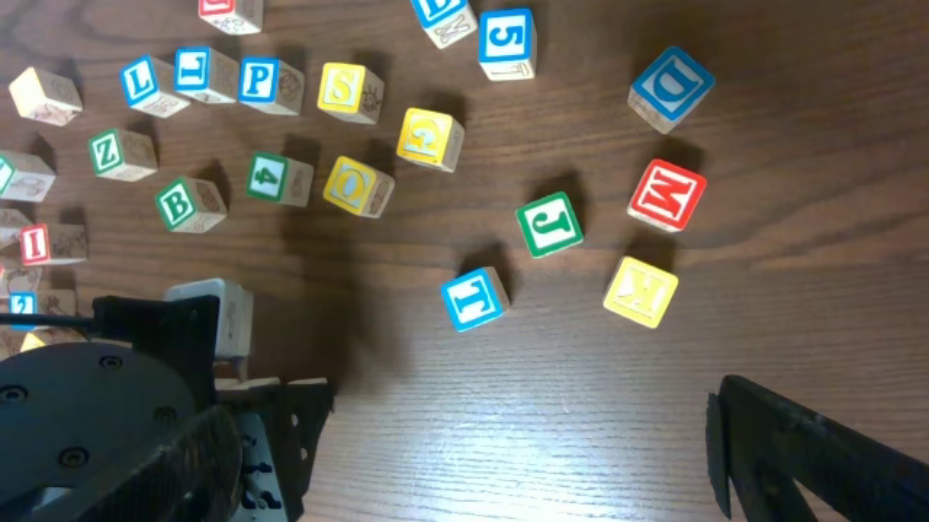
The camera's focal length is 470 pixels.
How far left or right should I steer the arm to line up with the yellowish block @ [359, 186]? Laterally, the yellowish block @ [359, 186] lies away from the gripper tips by 6.5 cm left.
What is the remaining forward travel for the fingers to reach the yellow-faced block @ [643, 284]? In the pointing direction, the distance still to close between the jaws and the yellow-faced block @ [643, 284] is 15.1 cm.
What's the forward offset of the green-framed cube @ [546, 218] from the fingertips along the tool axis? Looking down the gripper's axis, the fingertips are behind the green-framed cube @ [546, 218] by 17.8 cm.
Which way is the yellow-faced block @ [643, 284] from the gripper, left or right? The side of the gripper that the yellow-faced block @ [643, 284] is on is the right.
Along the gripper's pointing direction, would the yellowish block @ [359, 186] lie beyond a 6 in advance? yes
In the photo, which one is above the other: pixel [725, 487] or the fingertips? The fingertips appear above pixel [725, 487] in the photo.
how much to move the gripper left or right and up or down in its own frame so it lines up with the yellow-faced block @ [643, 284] The sideways and vertical offset from the gripper's axis to the yellow-faced block @ [643, 284] is 9.7 cm right and 4.5 cm down.
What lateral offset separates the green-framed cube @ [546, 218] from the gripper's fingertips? With respect to the gripper tips, the lateral displacement of the green-framed cube @ [546, 218] is 4.7 cm right.
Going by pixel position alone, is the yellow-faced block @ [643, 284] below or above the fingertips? The yellow-faced block @ [643, 284] appears above the fingertips in the picture.
